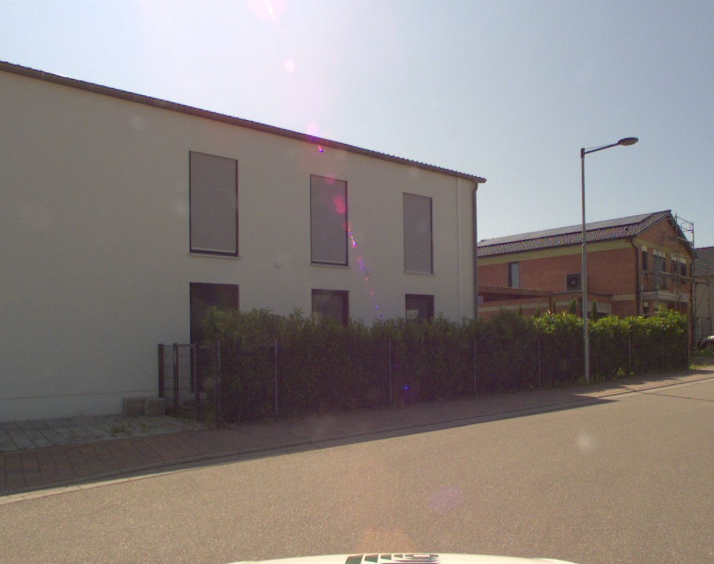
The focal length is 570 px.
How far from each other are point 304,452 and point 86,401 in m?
5.41

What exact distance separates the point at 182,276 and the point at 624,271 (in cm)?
2284

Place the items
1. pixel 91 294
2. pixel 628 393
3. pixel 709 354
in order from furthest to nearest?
1. pixel 709 354
2. pixel 628 393
3. pixel 91 294

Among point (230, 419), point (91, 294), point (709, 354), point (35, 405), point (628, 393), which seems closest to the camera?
point (230, 419)

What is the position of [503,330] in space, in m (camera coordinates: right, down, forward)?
(3.58, 1.16, 13.58)

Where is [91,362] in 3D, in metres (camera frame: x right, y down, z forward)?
(-4.85, 1.48, 10.68)

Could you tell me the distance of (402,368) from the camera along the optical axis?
37.5ft

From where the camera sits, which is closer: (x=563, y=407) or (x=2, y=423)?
(x=2, y=423)

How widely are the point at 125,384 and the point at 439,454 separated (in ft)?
22.0

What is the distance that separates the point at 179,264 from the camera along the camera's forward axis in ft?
38.7

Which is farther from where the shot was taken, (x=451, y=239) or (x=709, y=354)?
(x=709, y=354)

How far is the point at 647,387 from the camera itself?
14.1 m

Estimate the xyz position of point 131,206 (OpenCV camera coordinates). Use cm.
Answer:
(-430, -139, 1141)

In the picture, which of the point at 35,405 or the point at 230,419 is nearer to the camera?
the point at 230,419

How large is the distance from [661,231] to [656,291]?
201 inches

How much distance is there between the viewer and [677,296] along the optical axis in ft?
92.2

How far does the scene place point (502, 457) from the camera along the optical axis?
6.68 m

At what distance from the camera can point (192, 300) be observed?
12.0 meters

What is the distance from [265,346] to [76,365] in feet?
11.8

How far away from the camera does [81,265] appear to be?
1077 cm

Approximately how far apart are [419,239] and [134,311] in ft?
25.4

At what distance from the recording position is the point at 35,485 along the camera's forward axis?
19.0 feet

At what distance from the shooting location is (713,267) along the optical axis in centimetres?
3821
